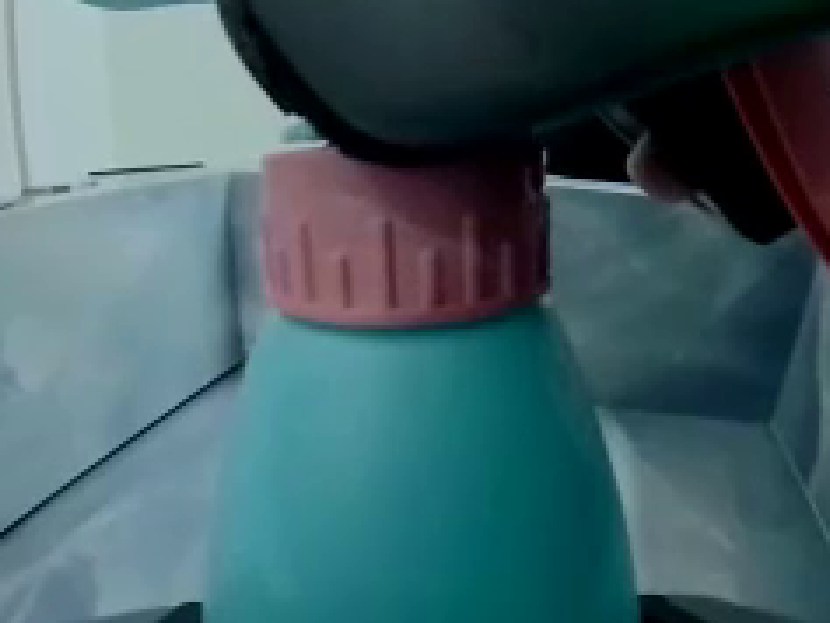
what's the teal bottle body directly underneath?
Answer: it's directly under the pink ring at its neck.
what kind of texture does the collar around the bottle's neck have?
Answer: it has raised vertical ridges of different lengths running around it.
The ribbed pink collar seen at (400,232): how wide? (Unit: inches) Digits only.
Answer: 0.5
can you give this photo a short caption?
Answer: close-up of a bottle in a grey bin
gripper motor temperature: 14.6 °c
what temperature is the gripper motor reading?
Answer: the gripper motor is reading 14.6 °c.
